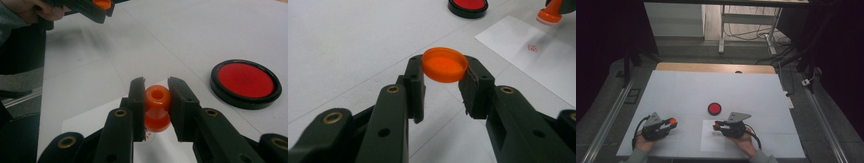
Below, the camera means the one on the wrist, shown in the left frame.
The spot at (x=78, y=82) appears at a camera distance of 21.3 cm.
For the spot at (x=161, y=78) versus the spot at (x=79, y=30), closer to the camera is the spot at (x=161, y=78).
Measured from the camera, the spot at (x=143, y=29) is 30.3 cm away.
